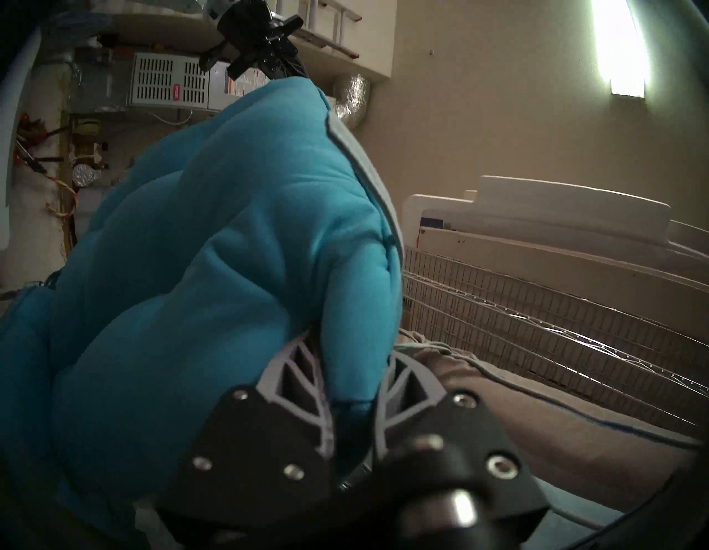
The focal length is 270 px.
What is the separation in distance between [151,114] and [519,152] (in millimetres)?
2545

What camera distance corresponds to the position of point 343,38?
1.990 meters

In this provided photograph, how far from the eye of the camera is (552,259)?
570 millimetres

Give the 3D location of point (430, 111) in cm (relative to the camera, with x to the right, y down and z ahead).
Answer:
(67.7, -132.1, 216.3)

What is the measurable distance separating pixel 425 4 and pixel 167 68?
2213 millimetres

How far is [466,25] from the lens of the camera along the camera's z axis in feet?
5.794

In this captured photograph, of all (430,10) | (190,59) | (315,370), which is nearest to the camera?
(315,370)

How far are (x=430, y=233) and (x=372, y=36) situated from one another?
2.414m

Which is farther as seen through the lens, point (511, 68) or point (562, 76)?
point (511, 68)

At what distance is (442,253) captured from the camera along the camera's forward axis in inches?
31.83

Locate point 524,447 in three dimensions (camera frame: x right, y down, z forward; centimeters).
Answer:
(15.3, 15.9, 20.4)

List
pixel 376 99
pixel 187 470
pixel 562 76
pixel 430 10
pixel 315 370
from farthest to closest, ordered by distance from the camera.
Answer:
pixel 376 99
pixel 430 10
pixel 562 76
pixel 315 370
pixel 187 470

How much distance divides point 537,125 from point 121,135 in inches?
118.16

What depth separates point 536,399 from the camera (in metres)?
0.243

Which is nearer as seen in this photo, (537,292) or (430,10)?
(537,292)

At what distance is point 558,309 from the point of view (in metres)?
0.558

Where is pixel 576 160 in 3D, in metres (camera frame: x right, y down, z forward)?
(1.355, -0.640, 1.392)

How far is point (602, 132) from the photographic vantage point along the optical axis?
1.233m

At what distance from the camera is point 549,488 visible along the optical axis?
15.4 centimetres

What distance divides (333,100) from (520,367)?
2611 millimetres

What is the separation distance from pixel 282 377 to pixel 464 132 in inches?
92.02

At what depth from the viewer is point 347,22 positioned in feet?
6.566
